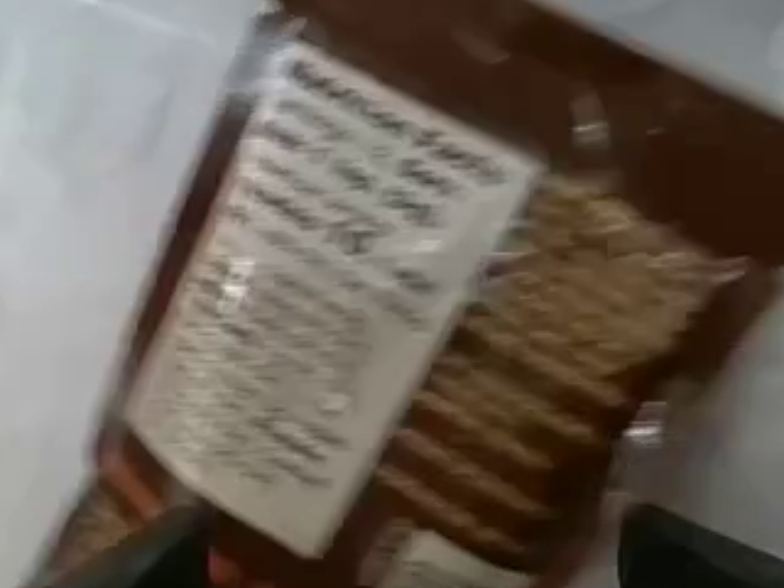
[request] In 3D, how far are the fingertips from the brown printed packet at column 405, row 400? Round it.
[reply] Around 2 centimetres
